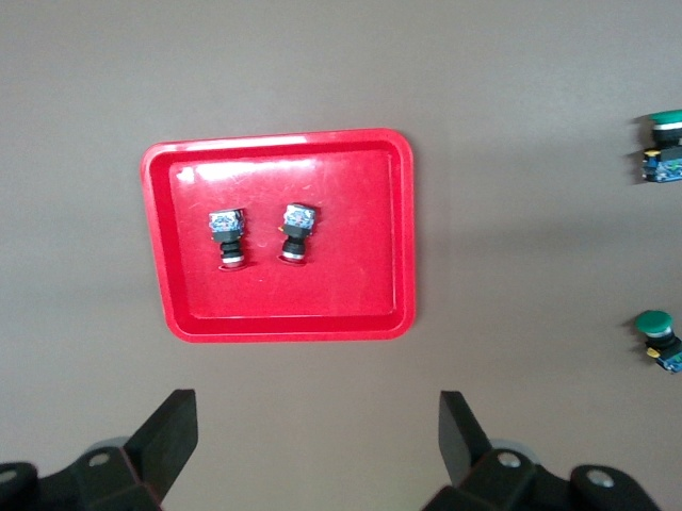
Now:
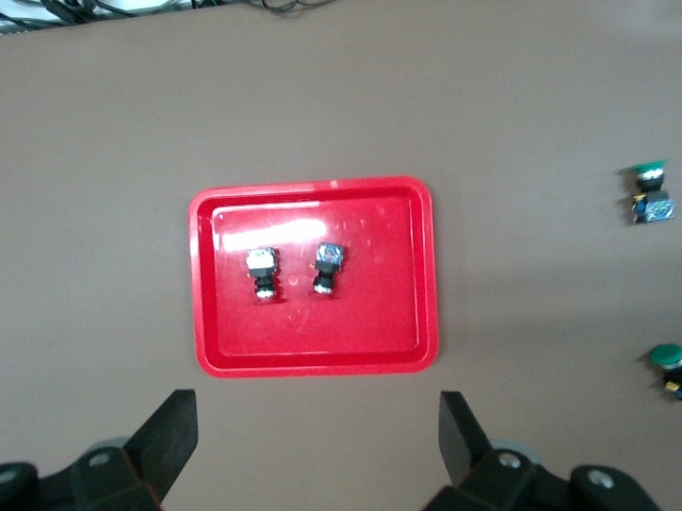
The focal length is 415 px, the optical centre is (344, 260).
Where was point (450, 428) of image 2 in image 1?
on the gripper
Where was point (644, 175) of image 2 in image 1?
[661, 126]
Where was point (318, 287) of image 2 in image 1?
[287, 254]
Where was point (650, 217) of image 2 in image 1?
[661, 177]
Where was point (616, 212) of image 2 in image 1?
[623, 168]
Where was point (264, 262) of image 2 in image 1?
[229, 226]
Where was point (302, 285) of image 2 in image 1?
[271, 248]
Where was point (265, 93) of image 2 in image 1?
[218, 20]
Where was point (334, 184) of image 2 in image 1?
[303, 137]
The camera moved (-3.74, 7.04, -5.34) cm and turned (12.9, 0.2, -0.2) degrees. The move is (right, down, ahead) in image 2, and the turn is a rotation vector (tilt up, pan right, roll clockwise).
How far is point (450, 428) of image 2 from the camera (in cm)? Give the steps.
Match in image 1: it moves with the camera, so can't triangulate
Depth ≈ 13.4 cm
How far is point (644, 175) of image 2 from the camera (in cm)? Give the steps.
Match in image 1: (661, 126)
Lens distortion: small
Without the rotation = (661, 126) rotated by (-12.9, -0.2, 0.2) degrees = (645, 225)
Parallax in y = 225 - 175 = 50 px
Pixels from centre = 225 - 260 = -35 px
Depth = (focal length * move down - pixels from centre * move ahead) / parallax = (415 * 7.04 - (-35) * (-5.34)) / 50 = (2921.6 - 186.9) / 50 = 2734.7 / 50 = 54.7 cm
